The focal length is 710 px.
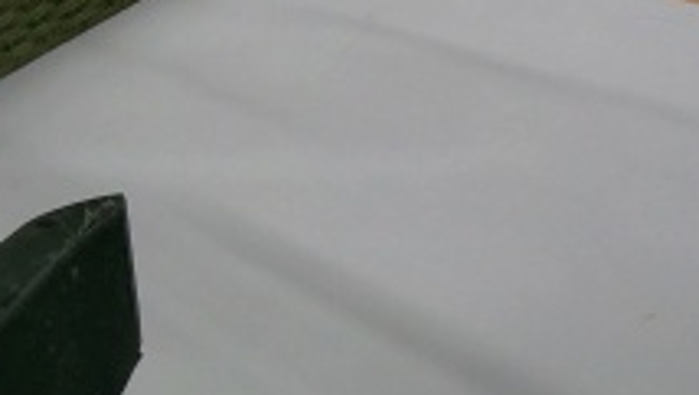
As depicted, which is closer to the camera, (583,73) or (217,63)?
(583,73)

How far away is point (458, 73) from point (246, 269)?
0.16 meters

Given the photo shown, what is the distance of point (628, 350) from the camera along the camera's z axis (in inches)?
9.72

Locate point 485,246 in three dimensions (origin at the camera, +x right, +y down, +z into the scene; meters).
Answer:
(0.057, 0.020, 0.293)

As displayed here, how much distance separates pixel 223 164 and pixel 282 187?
3.9cm

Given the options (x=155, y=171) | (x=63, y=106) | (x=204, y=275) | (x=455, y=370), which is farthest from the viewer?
(x=63, y=106)

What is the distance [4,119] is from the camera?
1.404ft

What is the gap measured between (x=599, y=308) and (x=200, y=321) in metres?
0.16

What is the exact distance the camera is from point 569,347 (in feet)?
0.83

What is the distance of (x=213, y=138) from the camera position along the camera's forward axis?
1.245ft

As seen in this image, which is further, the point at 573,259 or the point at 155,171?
the point at 155,171

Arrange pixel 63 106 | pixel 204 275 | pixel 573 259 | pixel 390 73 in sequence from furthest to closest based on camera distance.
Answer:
pixel 63 106, pixel 390 73, pixel 204 275, pixel 573 259

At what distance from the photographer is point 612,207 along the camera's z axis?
29.7cm

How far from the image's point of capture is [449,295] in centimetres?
27.9

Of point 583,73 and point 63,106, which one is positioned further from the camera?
point 63,106

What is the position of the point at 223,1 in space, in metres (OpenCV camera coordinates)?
(-0.087, -0.136, 0.494)

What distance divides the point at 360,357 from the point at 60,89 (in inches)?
11.10

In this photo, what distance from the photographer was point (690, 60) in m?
0.36

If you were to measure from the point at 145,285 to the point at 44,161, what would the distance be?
0.12m

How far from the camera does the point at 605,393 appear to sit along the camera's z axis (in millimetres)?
237

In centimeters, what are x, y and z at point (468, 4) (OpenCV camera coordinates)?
(7.5, -12.0, 43.6)

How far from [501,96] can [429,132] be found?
0.05m

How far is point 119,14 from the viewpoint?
1.658 ft
